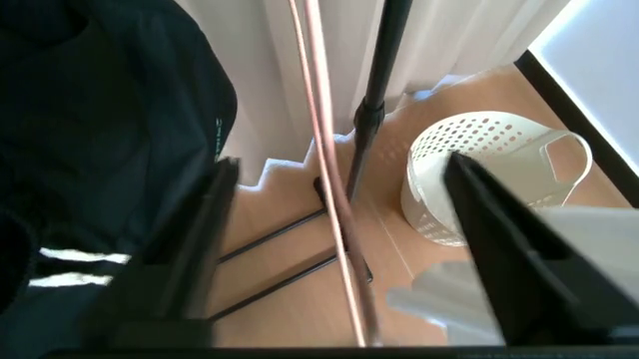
From the look of it, the point at (100, 137) is 31.1 cm from the camera.
From the look of it, the point at (114, 40) is 30.4 cm from the camera.
From the look of it, the point at (394, 337) is 107.5 cm from the camera.
From the look of it, the point at (324, 224) is 119.9 cm from the camera.
From the look of it, the point at (108, 225) is 33.1 cm from the camera.
From the look of it, the point at (17, 107) is 23.9 cm from the camera.
From the lens, the point at (572, 24) is about 110.6 cm away.
Straight-line distance, the point at (114, 40) to the point at (394, 337): 110.5 cm.
